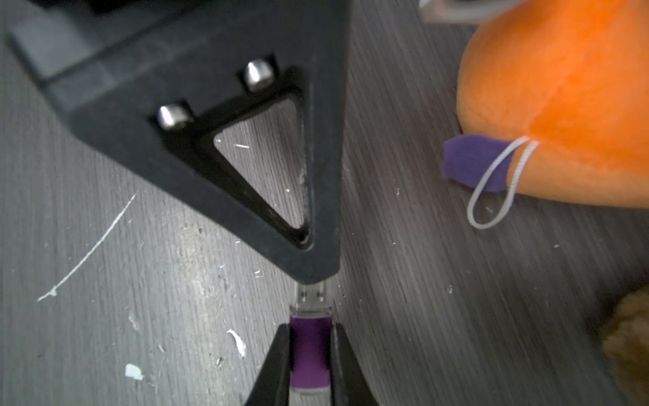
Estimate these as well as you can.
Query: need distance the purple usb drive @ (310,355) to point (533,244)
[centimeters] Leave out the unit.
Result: 14.4
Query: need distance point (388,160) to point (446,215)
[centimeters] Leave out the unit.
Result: 4.8
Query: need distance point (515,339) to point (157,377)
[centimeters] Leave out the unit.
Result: 20.2
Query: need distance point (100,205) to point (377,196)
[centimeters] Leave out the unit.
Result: 18.0
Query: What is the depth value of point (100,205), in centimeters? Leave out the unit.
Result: 14.8
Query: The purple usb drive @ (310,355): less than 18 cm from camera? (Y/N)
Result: Y.
